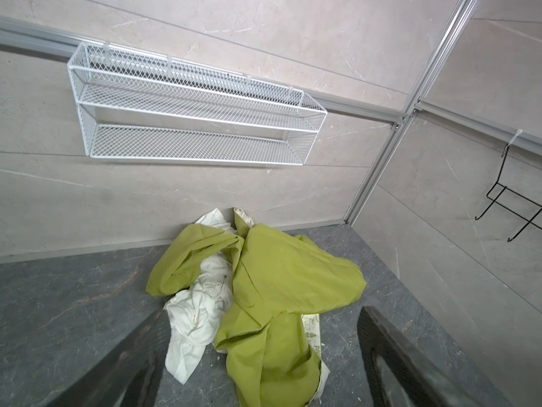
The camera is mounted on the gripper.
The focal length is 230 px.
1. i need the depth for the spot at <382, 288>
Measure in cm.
72.0 centimetres
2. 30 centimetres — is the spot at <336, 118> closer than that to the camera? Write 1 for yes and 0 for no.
0
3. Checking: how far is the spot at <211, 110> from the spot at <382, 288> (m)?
0.682 metres
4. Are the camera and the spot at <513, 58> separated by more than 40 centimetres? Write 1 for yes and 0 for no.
1
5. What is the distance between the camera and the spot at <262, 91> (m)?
0.500 metres
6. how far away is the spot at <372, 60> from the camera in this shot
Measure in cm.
60.1 centimetres
